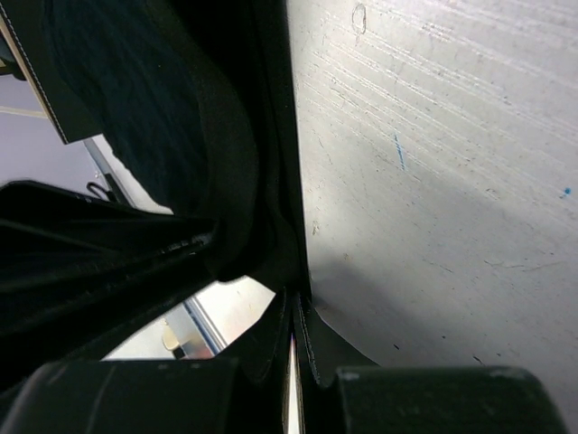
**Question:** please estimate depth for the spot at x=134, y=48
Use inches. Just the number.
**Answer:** 6.6

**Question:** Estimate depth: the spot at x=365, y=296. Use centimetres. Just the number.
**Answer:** 11.5

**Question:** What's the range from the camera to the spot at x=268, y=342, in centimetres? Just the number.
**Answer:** 8.4

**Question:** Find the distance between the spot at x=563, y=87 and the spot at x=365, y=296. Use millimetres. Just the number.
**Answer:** 80

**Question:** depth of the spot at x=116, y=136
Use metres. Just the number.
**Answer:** 0.221

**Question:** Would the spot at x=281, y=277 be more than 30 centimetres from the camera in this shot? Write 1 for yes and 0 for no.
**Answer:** 0

